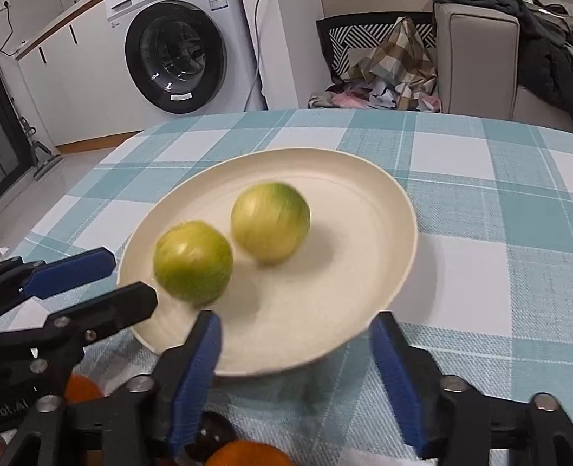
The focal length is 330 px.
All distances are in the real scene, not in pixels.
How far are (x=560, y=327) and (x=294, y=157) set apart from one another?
23.5 centimetres

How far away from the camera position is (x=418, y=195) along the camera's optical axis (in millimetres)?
243

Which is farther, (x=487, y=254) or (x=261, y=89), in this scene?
(x=261, y=89)

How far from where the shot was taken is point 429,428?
0.063 m

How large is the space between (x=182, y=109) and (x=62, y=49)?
100.5cm

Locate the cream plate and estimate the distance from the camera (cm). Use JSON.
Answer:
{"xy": [383, 209], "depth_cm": 21.9}

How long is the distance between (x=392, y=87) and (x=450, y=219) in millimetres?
1242

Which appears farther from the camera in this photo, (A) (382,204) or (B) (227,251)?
(A) (382,204)

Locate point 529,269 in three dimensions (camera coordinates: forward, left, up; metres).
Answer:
(0.170, -0.155, -0.023)

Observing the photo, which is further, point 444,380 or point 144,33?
point 144,33

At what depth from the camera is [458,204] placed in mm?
227

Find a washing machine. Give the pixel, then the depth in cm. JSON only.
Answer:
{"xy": [177, 48], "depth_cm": 128.6}

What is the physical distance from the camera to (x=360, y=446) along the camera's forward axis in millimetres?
126

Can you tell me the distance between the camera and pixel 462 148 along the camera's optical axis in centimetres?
28.0

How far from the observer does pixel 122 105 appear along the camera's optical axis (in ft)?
4.912

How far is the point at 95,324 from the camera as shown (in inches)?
4.49

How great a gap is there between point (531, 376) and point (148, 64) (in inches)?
57.47

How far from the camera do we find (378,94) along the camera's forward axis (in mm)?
1299

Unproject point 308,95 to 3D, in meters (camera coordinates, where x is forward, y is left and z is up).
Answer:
(1.255, -0.085, 0.552)
